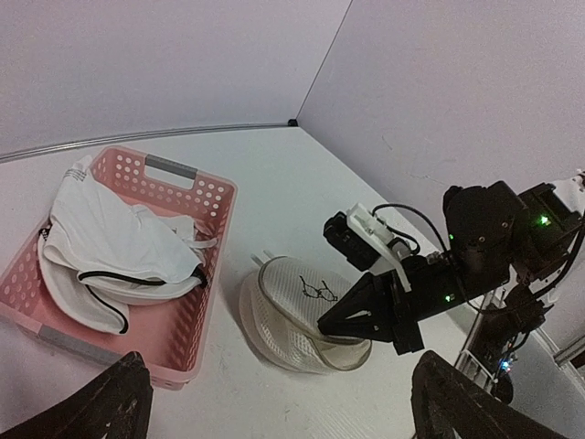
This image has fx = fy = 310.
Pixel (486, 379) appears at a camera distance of 42 cm.
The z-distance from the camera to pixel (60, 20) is 35 cm.
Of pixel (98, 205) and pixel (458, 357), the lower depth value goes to pixel (98, 205).
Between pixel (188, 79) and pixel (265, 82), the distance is 23 cm.
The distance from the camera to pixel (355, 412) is 33 cm.
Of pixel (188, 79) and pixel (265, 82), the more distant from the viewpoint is pixel (265, 82).
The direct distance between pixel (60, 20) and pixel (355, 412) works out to 73 cm.
